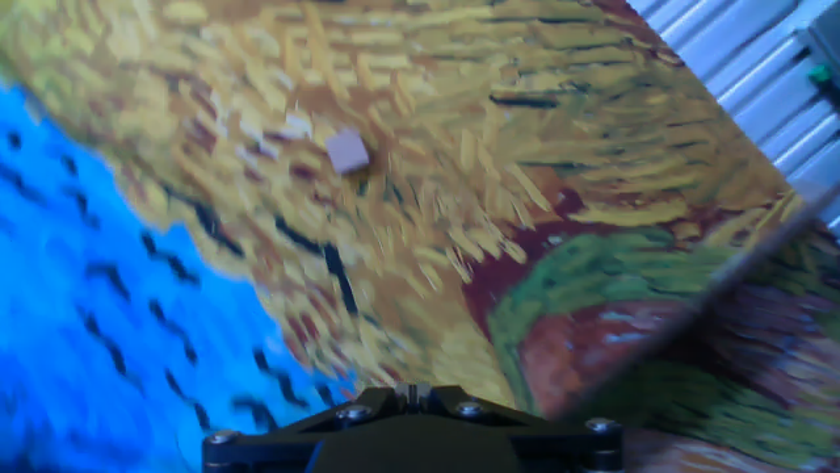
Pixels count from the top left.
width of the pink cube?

~3.0 centimetres

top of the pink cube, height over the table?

~2.9 centimetres

